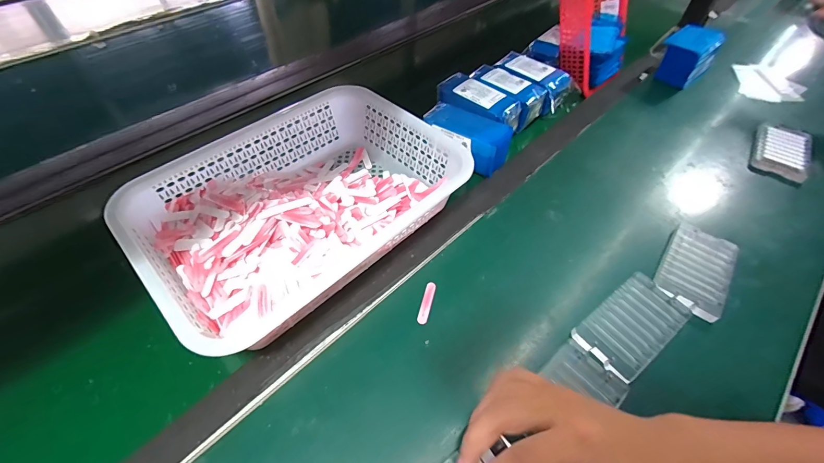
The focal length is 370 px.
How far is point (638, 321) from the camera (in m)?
0.386
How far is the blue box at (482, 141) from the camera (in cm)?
55.0
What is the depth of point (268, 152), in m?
0.415
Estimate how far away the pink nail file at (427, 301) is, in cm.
41.1
